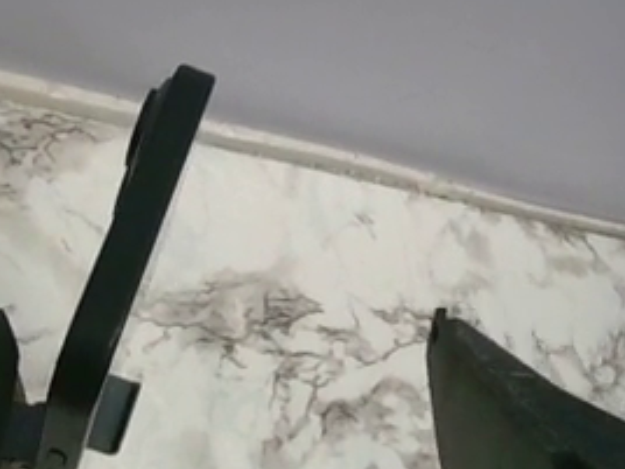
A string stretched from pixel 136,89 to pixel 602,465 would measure 32.5 cm.
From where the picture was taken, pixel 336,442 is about 42.2 cm away.
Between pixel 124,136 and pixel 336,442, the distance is 16.9 cm.
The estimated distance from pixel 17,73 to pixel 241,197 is 11.7 cm.
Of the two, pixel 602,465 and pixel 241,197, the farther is pixel 241,197.
